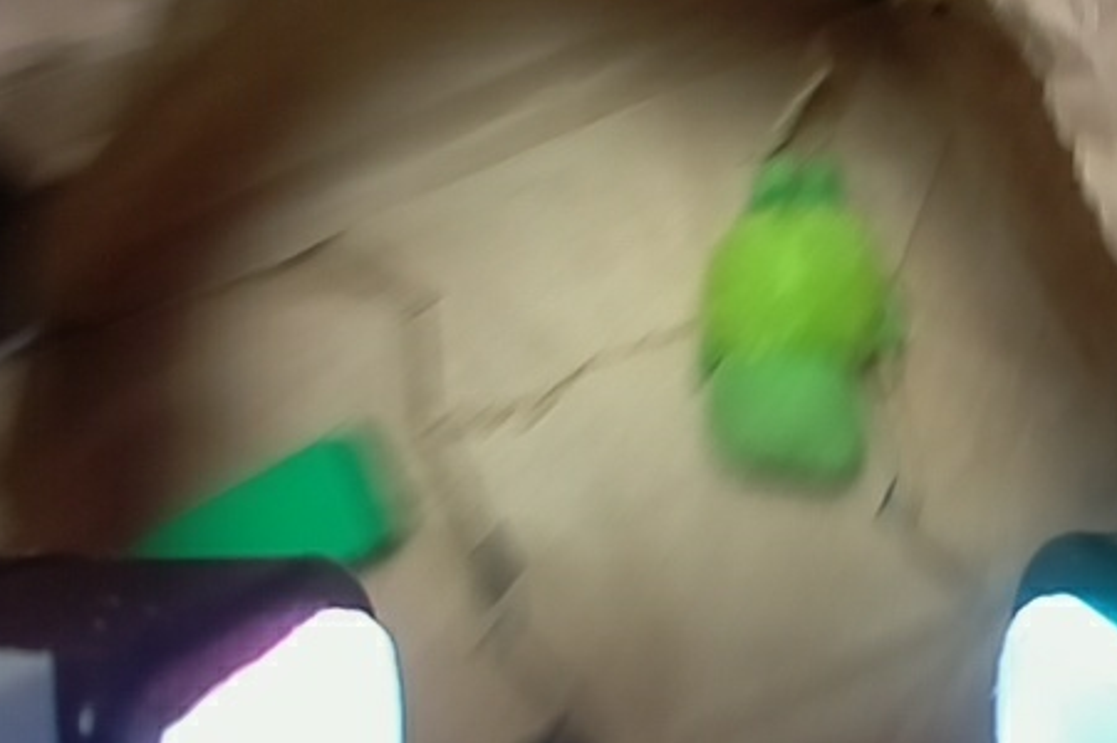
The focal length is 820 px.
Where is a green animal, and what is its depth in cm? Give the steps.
Position in the image: (798, 308)
Endpoints: (704, 303), (897, 335)
Apparent size = sqrt((897 - 704)^2 + (335 - 303)^2) = 196 px
Physical size: about 4.7 cm
Depth = focal length * physical size / apparent size = 820 * 4.7 / 196 = 19.7 cm
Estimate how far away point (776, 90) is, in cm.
21.9
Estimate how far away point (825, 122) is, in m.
0.22
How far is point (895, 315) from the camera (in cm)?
19.7
